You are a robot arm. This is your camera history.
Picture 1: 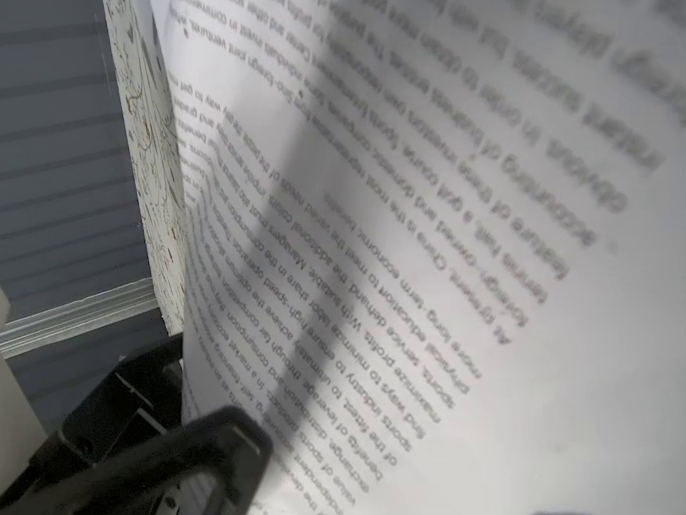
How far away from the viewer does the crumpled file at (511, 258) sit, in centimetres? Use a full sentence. The distance from the camera to the crumpled file at (511, 258) is 8 cm.
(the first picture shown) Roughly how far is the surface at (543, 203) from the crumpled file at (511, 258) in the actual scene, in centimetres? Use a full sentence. The actual distance between the surface at (543, 203) and the crumpled file at (511, 258) is close to 1 cm.
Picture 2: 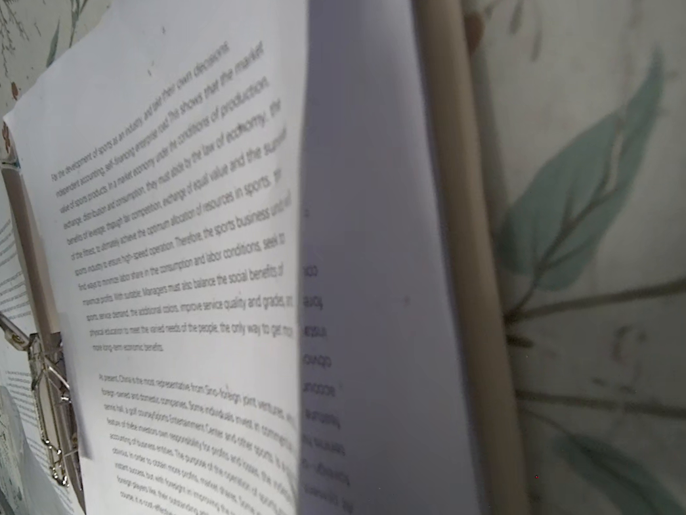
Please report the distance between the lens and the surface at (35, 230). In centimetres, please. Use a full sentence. The range from the camera to the surface at (35, 230) is 24 cm.
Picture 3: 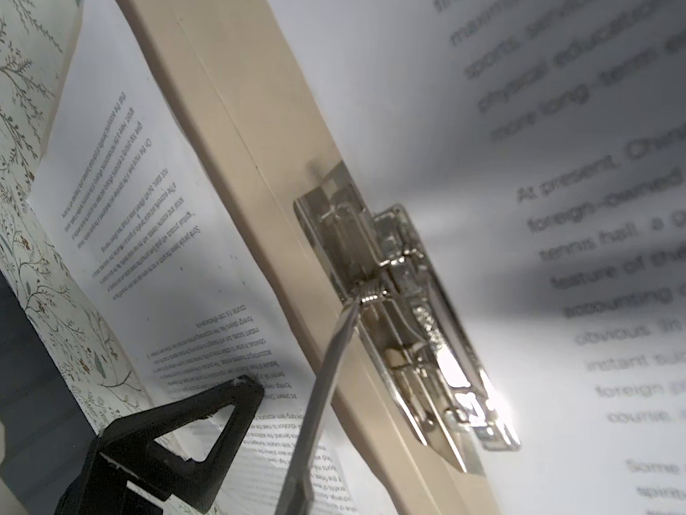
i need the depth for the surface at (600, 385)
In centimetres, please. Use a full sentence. Seen from the camera, the surface at (600, 385) lies at a depth of 11 cm.
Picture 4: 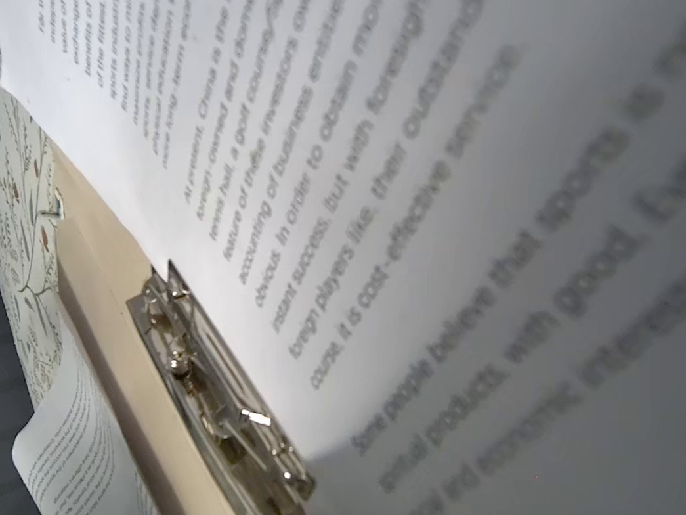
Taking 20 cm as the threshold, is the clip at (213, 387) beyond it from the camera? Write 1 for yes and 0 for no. 0
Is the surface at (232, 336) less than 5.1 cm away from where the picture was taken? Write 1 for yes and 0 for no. 0
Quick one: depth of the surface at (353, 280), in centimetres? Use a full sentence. The estimated depth of the surface at (353, 280) from the camera is 7 cm.
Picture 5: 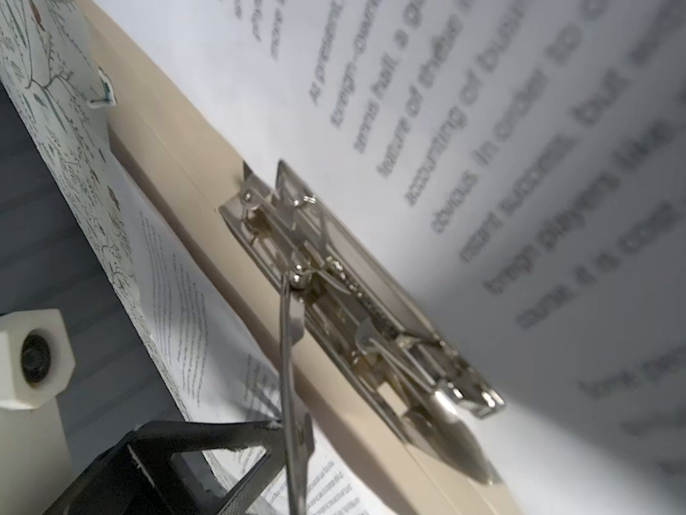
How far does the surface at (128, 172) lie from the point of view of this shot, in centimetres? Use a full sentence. Measured from the camera, the surface at (128, 172) is 24 cm away.
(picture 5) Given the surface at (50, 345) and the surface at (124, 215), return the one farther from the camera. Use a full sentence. Checking the surface at (50, 345) against the surface at (124, 215), the farther from the camera turns out to be the surface at (124, 215).
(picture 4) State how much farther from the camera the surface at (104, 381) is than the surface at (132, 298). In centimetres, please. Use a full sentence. The difference in camera distance, the surface at (104, 381) minus the surface at (132, 298), is 4 cm.
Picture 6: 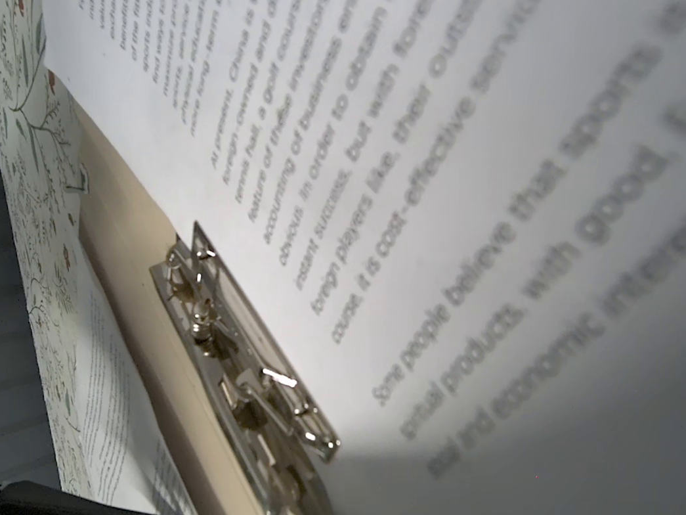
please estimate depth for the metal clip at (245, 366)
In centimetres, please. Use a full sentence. The distance between the lens and the metal clip at (245, 366) is 11 cm.
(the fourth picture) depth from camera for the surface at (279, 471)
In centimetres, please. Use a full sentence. The surface at (279, 471) is at a depth of 10 cm.
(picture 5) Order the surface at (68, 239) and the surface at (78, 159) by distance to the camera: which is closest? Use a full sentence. Between the surface at (78, 159) and the surface at (68, 239), the nearer to the camera turns out to be the surface at (78, 159).
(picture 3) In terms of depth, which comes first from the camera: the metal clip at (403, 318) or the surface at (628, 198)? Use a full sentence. Of the metal clip at (403, 318) and the surface at (628, 198), the shallower in depth is the surface at (628, 198).
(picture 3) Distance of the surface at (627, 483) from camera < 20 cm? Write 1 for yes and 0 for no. 1
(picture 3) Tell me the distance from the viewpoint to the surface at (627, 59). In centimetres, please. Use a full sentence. Looking through the camera, the surface at (627, 59) is about 8 cm away.
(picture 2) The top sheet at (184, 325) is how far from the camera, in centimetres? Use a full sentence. The top sheet at (184, 325) has a depth from the camera of 14 cm.
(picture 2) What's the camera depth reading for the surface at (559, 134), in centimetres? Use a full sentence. The picture puts the surface at (559, 134) at a depth of 7 cm.
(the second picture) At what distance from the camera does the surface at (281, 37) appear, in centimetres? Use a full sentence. The depth at the surface at (281, 37) is 10 cm.
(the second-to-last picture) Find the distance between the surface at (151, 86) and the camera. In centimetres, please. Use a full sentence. The picture puts the surface at (151, 86) at a depth of 16 cm.
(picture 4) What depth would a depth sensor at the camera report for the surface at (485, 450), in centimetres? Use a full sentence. As far as I can tell, the surface at (485, 450) is 6 cm from the camera.
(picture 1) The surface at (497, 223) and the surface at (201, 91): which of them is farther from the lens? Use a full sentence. Between the surface at (497, 223) and the surface at (201, 91), the object deeper in the scene is the surface at (201, 91).
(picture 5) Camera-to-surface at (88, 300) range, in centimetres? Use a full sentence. The distance between the lens and the surface at (88, 300) is 58 cm.
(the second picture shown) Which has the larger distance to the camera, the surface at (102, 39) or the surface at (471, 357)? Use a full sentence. Of the pair the surface at (102, 39) and the surface at (471, 357), the one farther out is the surface at (102, 39).
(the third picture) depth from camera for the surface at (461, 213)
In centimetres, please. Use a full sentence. The surface at (461, 213) lies at roughly 11 cm from the camera.
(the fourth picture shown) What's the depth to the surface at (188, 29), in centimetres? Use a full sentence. From the lens, the surface at (188, 29) is about 9 cm away.
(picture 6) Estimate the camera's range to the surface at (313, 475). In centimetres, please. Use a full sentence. Along the camera's viewing axis, the surface at (313, 475) is 10 cm out.
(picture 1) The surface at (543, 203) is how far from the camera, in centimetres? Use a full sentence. From the lens, the surface at (543, 203) is about 7 cm away.
